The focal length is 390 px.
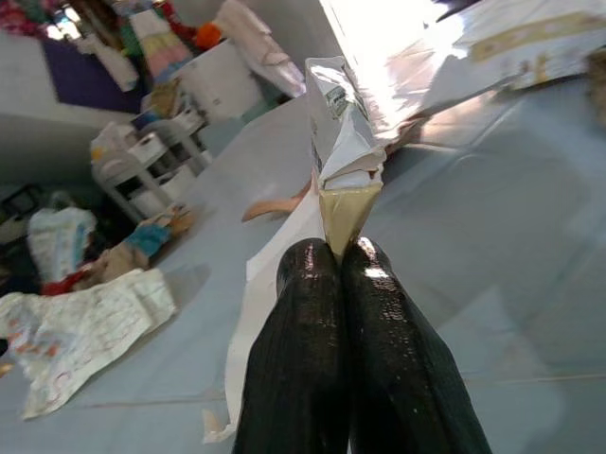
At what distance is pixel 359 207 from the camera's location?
83 millimetres

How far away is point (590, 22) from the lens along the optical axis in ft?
0.807

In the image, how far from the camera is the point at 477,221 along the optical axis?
0.193 m

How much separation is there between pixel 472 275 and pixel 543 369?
5.2cm

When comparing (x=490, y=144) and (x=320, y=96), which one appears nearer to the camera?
(x=320, y=96)

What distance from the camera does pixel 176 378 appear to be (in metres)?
0.220

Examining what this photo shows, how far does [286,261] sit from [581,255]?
0.127m

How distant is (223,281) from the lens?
288mm

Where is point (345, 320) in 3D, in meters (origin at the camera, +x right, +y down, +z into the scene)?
(0.007, 0.016, 0.067)

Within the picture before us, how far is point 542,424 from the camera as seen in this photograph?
0.355ft

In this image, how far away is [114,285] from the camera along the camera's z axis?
12.22 inches

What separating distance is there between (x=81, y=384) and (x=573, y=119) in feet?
1.185

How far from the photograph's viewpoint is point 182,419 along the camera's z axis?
18.7 cm

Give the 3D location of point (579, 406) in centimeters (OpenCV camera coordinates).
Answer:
(7.7, 5.0, 10.7)

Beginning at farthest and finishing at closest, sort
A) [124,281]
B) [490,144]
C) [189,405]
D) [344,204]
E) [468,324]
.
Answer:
1. [124,281]
2. [490,144]
3. [189,405]
4. [468,324]
5. [344,204]

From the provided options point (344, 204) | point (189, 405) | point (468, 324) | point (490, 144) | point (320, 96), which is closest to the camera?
point (344, 204)

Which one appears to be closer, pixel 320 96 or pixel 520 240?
pixel 320 96

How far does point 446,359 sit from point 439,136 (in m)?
0.257

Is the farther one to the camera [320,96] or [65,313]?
[65,313]

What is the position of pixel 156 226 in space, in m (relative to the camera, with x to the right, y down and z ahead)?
(-0.165, -0.001, 0.427)

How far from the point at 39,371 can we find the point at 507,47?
426 mm

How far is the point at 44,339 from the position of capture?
30.7 centimetres

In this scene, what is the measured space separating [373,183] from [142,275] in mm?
277
